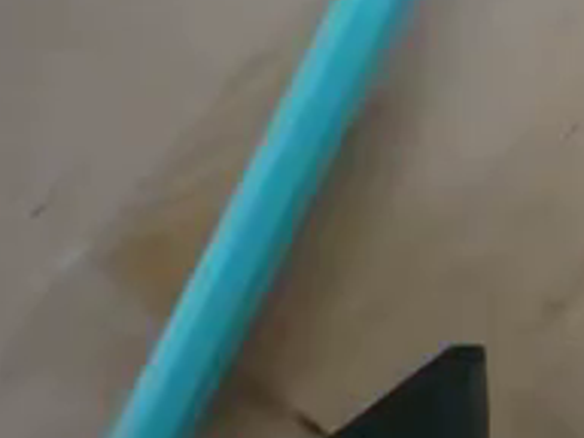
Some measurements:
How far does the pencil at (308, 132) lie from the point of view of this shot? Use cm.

Approx. 10.8 centimetres.

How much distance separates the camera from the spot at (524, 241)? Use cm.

Approx. 11.2 centimetres.

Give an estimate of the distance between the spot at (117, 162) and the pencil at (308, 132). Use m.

Approx. 0.020 metres.

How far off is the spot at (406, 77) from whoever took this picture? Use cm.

Approx. 11.0 centimetres.

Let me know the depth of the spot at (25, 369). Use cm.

Approx. 11.3 centimetres.

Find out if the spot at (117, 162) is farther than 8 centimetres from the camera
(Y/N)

Y.

